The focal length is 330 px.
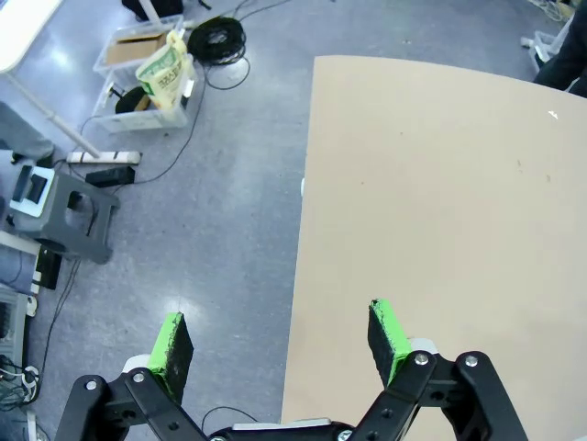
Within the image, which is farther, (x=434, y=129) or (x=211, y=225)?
(x=211, y=225)

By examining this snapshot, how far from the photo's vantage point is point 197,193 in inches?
63.89

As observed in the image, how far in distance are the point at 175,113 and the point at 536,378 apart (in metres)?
1.839

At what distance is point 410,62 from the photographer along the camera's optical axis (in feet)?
1.591

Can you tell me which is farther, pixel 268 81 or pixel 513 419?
pixel 268 81

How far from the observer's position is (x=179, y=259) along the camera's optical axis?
1554 mm

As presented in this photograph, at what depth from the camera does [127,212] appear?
1664mm

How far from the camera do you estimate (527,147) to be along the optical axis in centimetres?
42.6

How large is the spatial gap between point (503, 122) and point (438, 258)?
26.1 centimetres

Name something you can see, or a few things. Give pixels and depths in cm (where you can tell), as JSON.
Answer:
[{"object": "brown table", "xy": [440, 229], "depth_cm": 41.0}, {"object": "grey step stool", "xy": [64, 207]}]

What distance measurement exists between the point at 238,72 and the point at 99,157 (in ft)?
3.231

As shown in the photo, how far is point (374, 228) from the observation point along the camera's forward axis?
41.8cm

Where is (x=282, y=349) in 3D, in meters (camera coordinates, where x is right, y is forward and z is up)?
(-0.075, 1.376, -0.482)

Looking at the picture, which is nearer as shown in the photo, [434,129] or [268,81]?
[434,129]

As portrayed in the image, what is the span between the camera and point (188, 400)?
137.2 centimetres

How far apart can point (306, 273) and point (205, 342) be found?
120.1 cm

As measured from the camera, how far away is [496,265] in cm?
39.0

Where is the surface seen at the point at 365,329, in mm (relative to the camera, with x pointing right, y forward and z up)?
(79, 384, -110)
